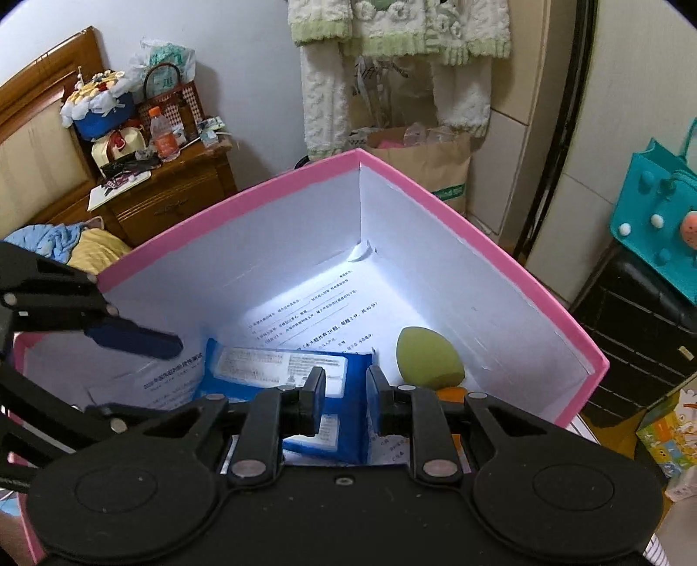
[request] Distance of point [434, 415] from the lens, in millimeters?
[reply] 88 mm.
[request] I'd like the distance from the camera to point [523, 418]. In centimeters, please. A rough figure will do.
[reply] 8 cm.
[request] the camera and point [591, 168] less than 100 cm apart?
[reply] Yes.
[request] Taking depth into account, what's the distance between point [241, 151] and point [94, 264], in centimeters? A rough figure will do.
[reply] 76 cm.
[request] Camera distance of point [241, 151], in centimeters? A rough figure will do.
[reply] 118 cm.
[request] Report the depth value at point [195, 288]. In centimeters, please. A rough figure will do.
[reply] 21 cm.
